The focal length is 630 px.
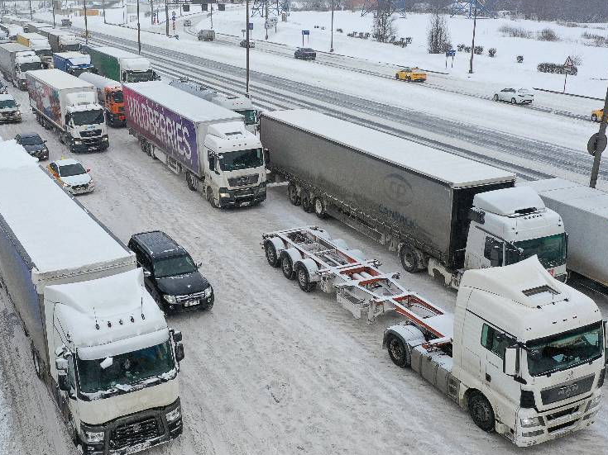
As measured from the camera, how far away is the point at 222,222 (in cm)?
2477

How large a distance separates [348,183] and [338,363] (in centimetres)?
868

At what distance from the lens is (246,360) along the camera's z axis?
15.4 metres

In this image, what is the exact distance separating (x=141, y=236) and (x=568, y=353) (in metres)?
12.8

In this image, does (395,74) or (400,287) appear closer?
(400,287)

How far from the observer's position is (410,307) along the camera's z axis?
16946 millimetres

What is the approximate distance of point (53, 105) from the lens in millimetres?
36301

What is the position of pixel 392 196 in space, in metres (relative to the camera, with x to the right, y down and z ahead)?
(2.82, -1.00, 20.07)

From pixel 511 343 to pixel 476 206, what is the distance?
666 centimetres

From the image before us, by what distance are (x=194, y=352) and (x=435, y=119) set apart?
32515mm

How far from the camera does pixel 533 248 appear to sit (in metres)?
16.6

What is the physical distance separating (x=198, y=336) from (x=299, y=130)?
1144 centimetres

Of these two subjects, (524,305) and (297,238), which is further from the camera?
(297,238)

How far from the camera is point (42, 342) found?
1280cm

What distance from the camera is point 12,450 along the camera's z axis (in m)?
12.2

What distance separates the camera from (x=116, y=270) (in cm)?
1316

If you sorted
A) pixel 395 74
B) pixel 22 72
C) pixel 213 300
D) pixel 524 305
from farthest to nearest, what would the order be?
pixel 395 74 → pixel 22 72 → pixel 213 300 → pixel 524 305

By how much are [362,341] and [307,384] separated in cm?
242

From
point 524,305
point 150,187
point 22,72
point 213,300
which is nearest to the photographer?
point 524,305

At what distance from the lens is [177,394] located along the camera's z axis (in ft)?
38.8

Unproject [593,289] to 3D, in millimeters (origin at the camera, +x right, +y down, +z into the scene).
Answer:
(8328, 1784, 18058)

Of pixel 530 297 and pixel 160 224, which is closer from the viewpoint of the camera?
pixel 530 297

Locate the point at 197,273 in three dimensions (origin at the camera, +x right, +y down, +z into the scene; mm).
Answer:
(-3036, 1318, 18101)
